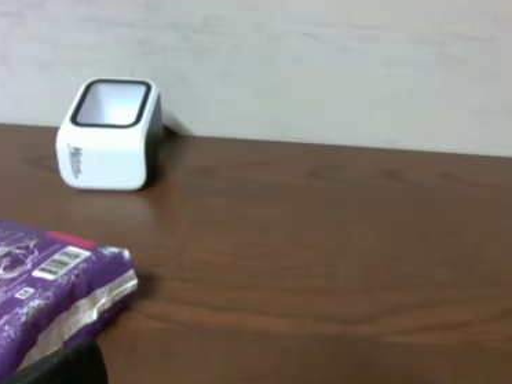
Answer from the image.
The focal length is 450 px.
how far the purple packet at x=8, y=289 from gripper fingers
My estimate: 24.0 centimeters.
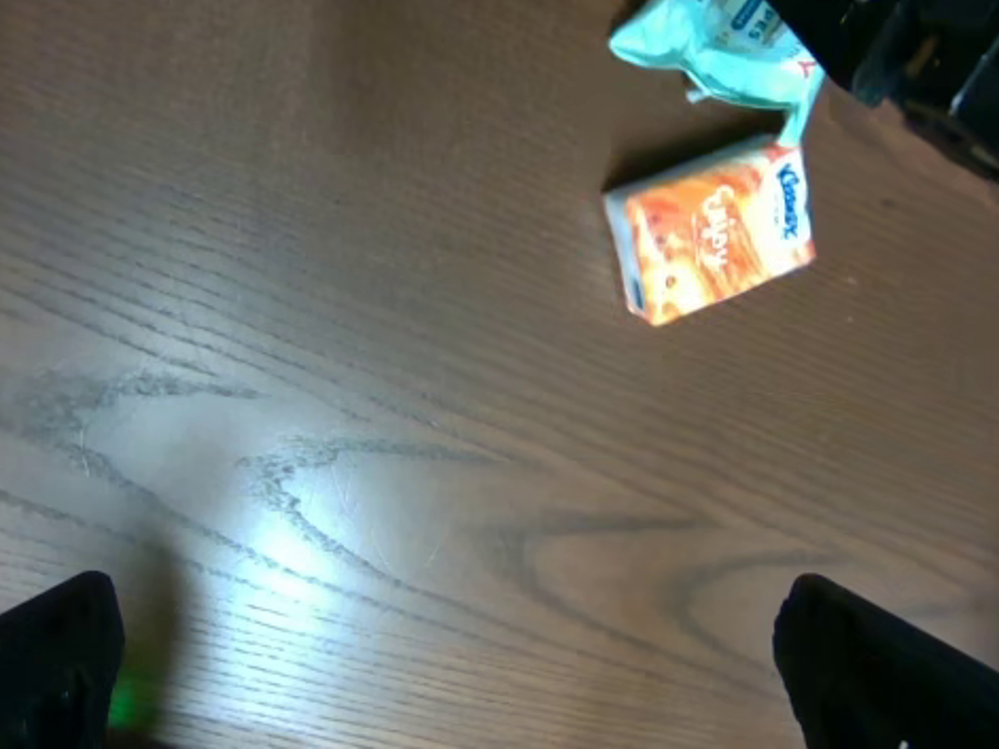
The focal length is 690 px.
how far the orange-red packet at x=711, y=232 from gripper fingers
My estimate: 21.1 centimeters.
